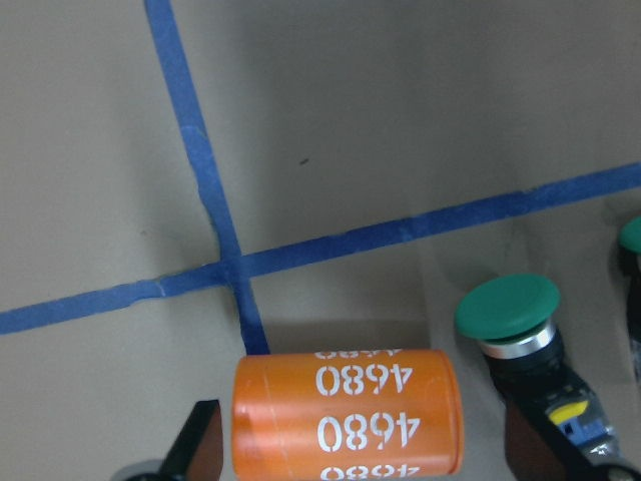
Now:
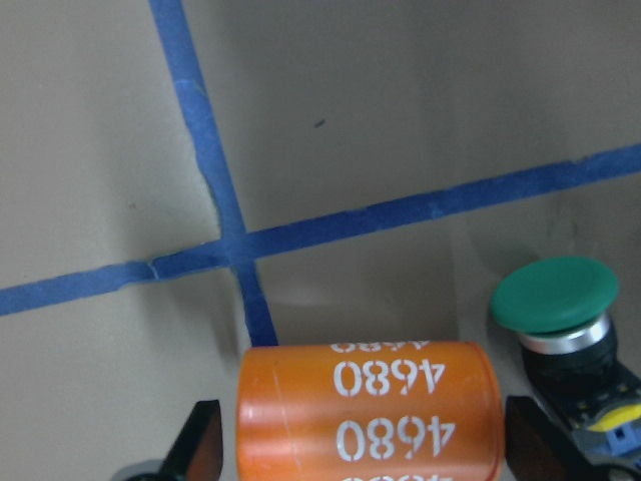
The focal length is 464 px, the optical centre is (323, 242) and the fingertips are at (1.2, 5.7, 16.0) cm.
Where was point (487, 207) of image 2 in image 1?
[450, 232]
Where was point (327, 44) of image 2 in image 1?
[309, 96]
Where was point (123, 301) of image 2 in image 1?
[133, 316]
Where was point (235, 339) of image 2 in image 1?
[232, 349]
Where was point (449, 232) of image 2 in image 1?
[418, 254]
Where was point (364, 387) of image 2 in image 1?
[341, 387]
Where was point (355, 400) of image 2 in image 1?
[334, 399]
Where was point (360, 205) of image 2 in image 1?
[340, 231]
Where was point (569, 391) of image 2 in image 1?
[523, 391]
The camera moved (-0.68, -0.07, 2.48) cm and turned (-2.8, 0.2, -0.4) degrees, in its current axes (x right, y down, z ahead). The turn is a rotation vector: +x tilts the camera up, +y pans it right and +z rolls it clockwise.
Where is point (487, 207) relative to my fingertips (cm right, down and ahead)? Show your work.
Same point in image 1: (450, 232)
Lens distortion: small
With the camera's turn undone = (450, 232) rotated by (2.8, -0.2, 0.4) degrees = (449, 210)
Disparity in x = 449 - 487 = -38 px
Pixels from centre = 449 - 323 = 126 px
Depth = (focal length · move right - pixels from centre · move ahead) / disparity = (464 · (-0.68) - 126 · 2.48) / (-38) = (-315.52 - 312.48) / (-38) = -628 / (-38) = 16.5 cm
Right of the camera = (x - centre x) · depth / focal length = (487 - 323) · 16.5 / 464 = 5.8 cm
Down from the camera = (y - centre y) · depth / focal length = (207 - 242) · 16.5 / 464 = -1.2 cm
From the fingertips = (right, down, depth) - fingertips = (5.8, -1.2, 16.5) - (1.2, 5.7, 16.0) = (4.6, -6.9, 0.5) cm
Between the fingers? no
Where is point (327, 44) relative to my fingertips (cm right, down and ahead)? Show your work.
Same point in image 1: (309, 96)
Lens distortion: small
With the camera's turn undone = (309, 96) rotated by (2.8, -0.2, 0.4) degrees = (308, 71)
Disparity in y = 71 - 44 = 27 px
Pixels from centre = 71 - 242 = -171 px
Depth = (focal length · move down - pixels from centre · move ahead) / disparity = (464 · (-0.07) - (-171) · 2.48) / 27 = (-32.48 - (-424.08)) / 27 = 391.6 / 27 = 14.5 cm
Right of the camera = (x - centre x) · depth / focal length = (327 - 323) · 14.5 / 464 = 0.1 cm
Down from the camera = (y - centre y) · depth / focal length = (44 - 242) · 14.5 / 464 = -6.2 cm
From the fingertips = (right, down, depth) - fingertips = (0.1, -6.2, 14.5) - (1.2, 5.7, 16.0) = (-1.1, -11.9, -1.5) cm
Between the fingers? no
